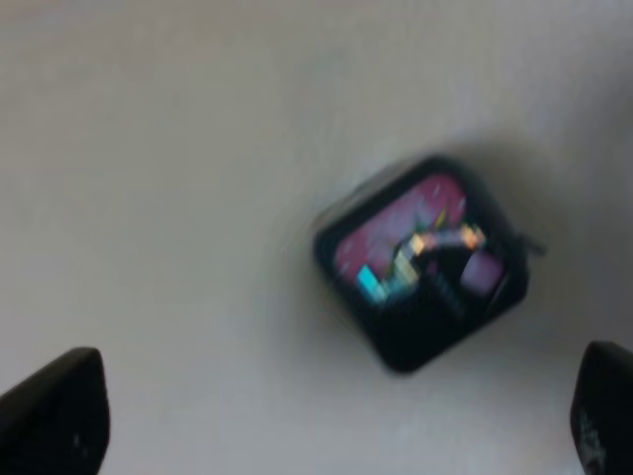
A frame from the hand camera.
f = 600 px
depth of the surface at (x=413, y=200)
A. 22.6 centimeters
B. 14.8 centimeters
B
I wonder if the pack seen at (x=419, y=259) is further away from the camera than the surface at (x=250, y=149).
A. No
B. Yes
A
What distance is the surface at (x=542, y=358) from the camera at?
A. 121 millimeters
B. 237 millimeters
B
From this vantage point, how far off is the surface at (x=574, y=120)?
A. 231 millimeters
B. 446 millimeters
A
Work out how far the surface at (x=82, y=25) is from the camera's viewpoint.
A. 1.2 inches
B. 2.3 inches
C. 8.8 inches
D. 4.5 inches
C
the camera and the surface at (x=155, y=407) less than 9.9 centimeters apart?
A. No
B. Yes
A
